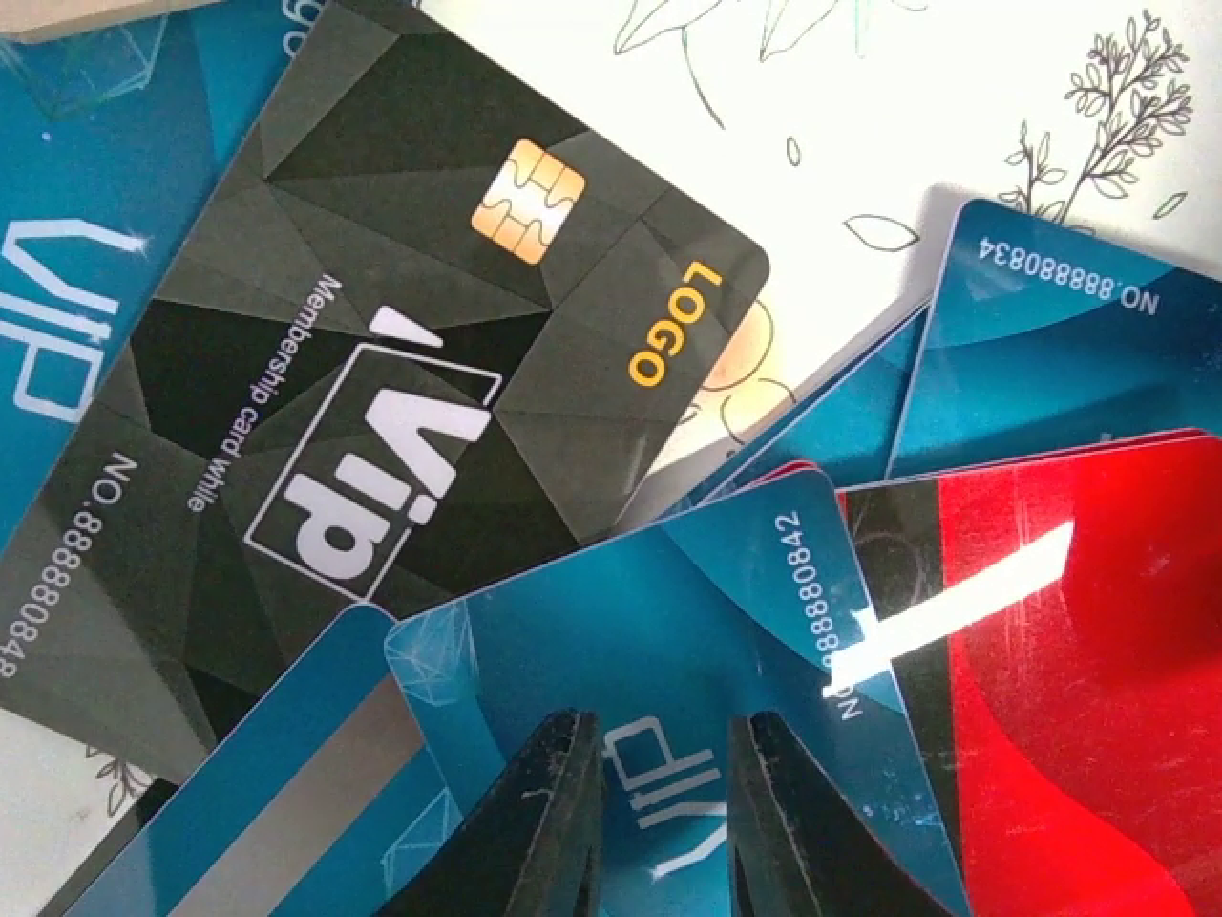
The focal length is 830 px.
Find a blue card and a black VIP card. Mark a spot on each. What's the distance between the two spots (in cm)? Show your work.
Blue card: pixel (669, 631), depth ≈ 9.5 cm
Black VIP card: pixel (449, 306), depth ≈ 9.1 cm
Gap in the image plane ≈ 4.4 cm
Depth gap = 9.5 - 9.1 = 0.4 cm
Distance = sqrt(gap in the image plane^2 + depth gap^2) = sqrt(4.4^2 + 0.4^2) = 4.4 cm
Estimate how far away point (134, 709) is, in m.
0.089
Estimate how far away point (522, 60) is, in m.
0.091
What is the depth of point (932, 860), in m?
0.103
